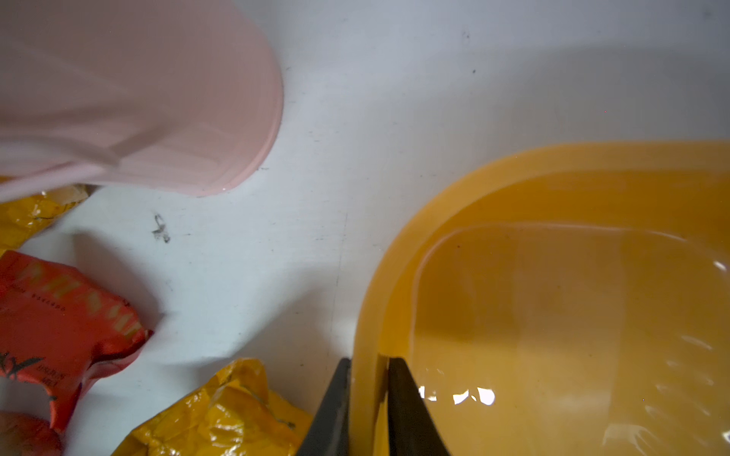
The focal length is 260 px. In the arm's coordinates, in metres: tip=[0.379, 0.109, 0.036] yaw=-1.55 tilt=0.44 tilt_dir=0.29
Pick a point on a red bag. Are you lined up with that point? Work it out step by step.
Red bag: at (74, 334)
Where the gripper would land: (367, 372)
Offset right in the picture ≈ -0.137 m
Offset up in the picture ≈ 0.002 m
Picture right, in the arm's axes = (cos(yaw), sin(yaw)) = (cos(-1.55), sin(-1.55)) = (0.021, -1.000)
Picture up, in the arm's axes = (-sin(yaw), cos(yaw)) = (1.000, 0.021)
Move = offset right · picture right + offset up · picture up = -0.137 · (0.021, -1.000) + 0.002 · (1.000, 0.021) = (-0.001, 0.137) m
New position = tip + move = (0.379, 0.109) + (-0.001, 0.137) = (0.378, 0.246) m
Distance to move = √((-0.001)² + 0.137²) = 0.137 m
Lined up (within 0.02 m)? 0.137 ≥ 0.02, so no
